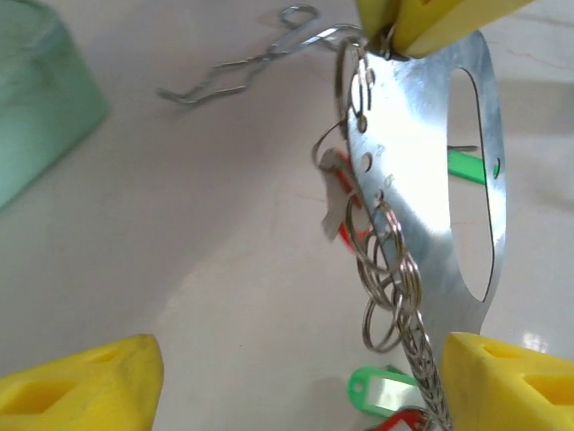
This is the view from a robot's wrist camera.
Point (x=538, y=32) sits 40cm from the camera.
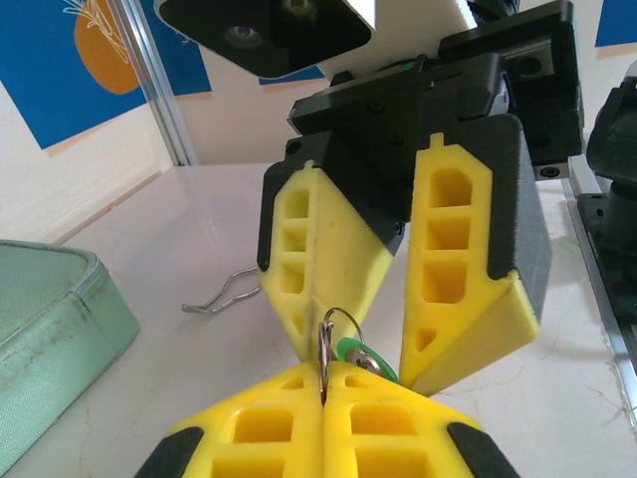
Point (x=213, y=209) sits 62cm from the camera.
